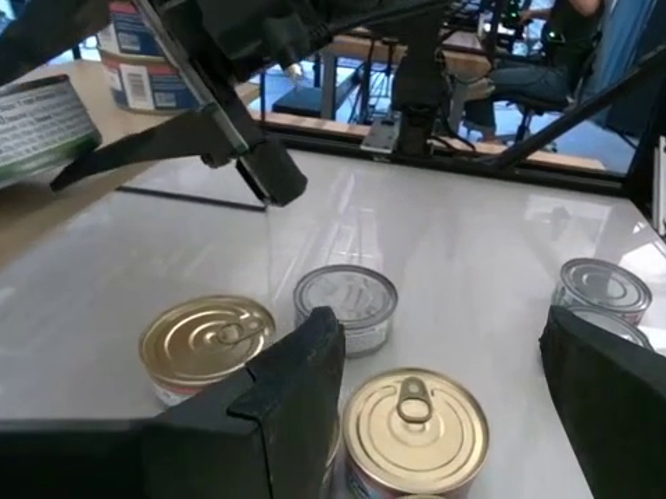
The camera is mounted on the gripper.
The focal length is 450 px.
side shift to align with the silver-lidded tin located at [600, 286] (inches; use signs: + is right) ... 7
EE vertical move in image to aim at the gold lid located at [415, 435] ... down
the gold lid located at [415, 435] approach-axis distance ahead of gripper (inches) ... 4
